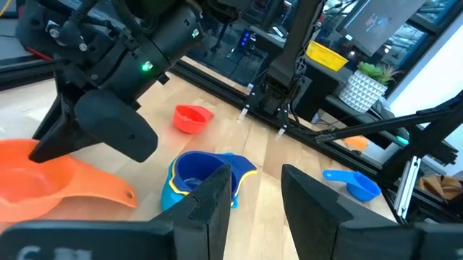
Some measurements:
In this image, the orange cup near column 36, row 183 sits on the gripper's left.
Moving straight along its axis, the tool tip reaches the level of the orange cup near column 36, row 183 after 3.6 inches.
